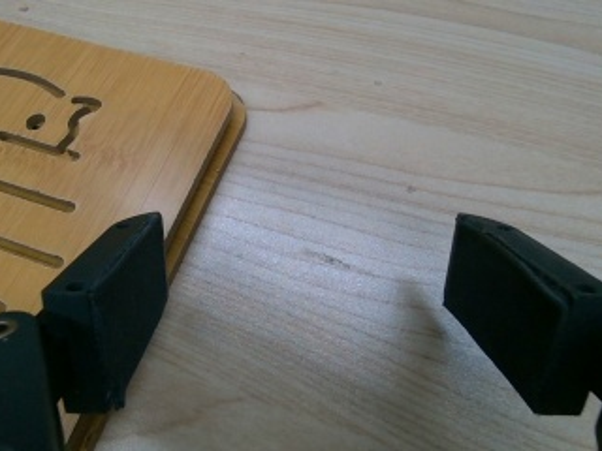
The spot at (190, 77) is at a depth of 0.13m.
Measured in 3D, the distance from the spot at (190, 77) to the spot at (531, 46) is 0.13m.
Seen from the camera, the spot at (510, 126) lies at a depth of 0.14m.
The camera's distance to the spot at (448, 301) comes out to 0.11m.
